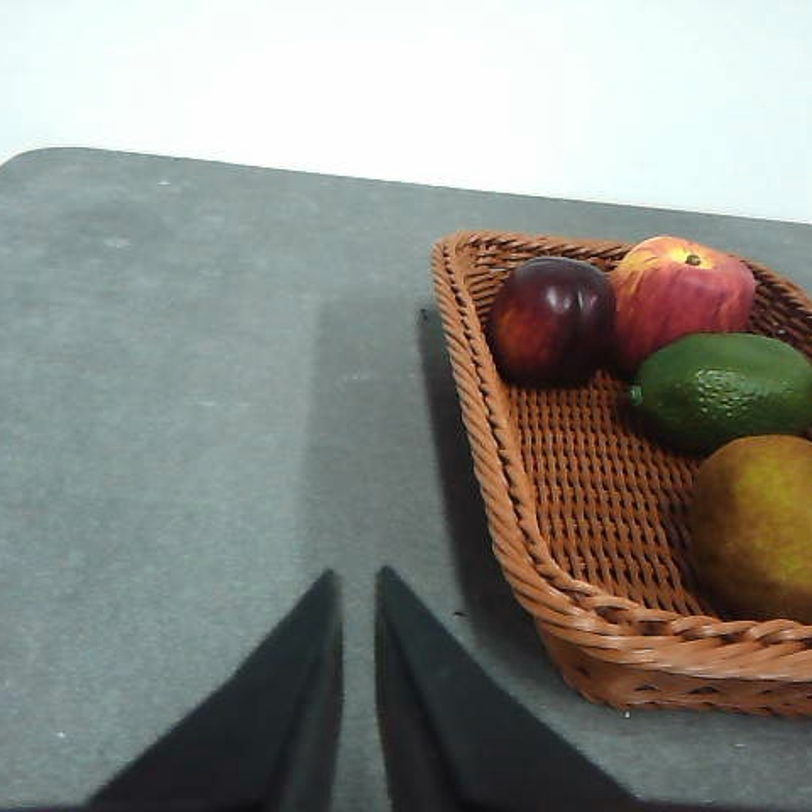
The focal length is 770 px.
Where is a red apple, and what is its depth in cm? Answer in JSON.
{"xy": [679, 286], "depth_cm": 37.2}
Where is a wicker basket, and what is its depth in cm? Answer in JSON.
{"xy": [586, 498], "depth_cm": 32.7}
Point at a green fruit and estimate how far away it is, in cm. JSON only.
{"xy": [709, 389], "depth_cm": 33.3}
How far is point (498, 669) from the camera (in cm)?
25.5
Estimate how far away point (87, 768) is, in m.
0.214
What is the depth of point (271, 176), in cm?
69.2
